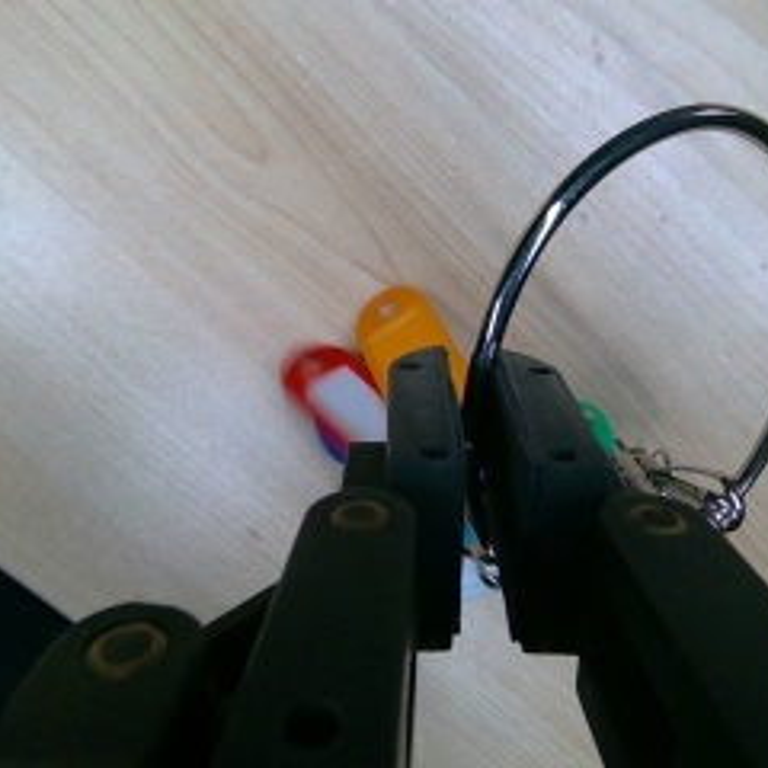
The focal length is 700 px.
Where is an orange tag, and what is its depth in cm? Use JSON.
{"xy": [401, 328], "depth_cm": 18.0}
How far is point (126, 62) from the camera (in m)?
0.176
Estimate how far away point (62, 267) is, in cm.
18.4
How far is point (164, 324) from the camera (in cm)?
18.8
